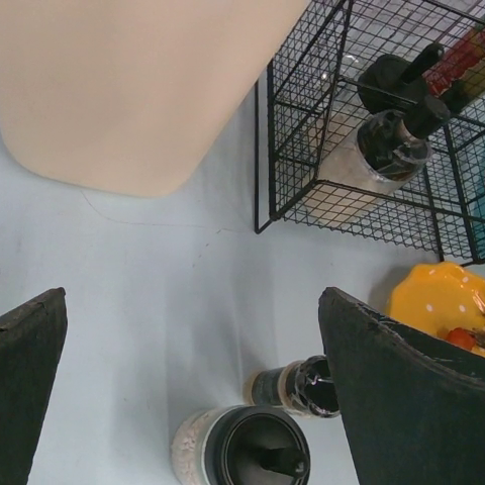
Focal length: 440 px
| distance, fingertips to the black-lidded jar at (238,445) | 15.1 centimetres |
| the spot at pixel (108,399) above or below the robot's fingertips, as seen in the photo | below |
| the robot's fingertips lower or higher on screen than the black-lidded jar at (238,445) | higher |
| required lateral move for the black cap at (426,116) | right |
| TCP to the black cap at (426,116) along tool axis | 20.0 centimetres |
